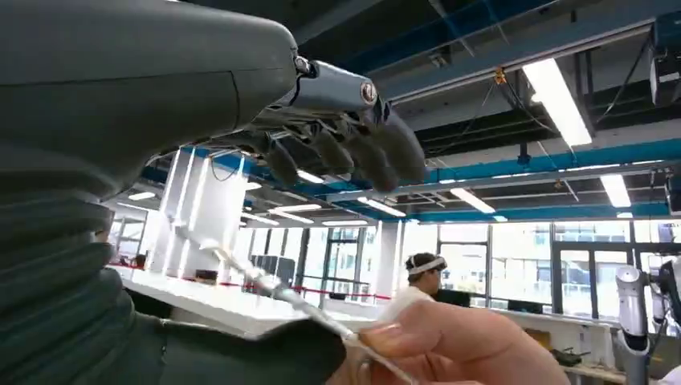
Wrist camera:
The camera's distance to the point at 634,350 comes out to 1.34 m.
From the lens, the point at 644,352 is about 1.31 m away.
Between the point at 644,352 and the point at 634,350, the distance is 0.04 m.
